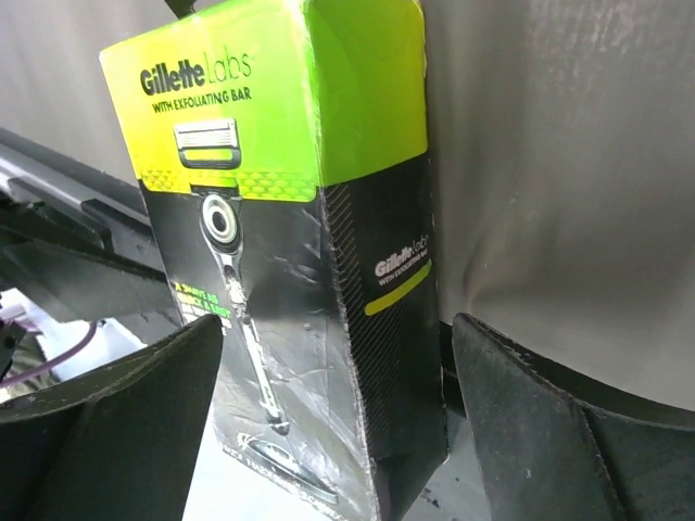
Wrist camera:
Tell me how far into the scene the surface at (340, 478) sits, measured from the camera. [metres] Around 0.156 m.
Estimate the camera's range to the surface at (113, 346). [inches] Estimated at 17.8 in.
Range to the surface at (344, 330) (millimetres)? About 123 mm from the camera.
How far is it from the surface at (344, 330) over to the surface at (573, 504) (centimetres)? That's roughly 6.8 cm.
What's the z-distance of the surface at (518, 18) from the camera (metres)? It's about 0.112 m away.
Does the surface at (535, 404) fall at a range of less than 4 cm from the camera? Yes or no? no
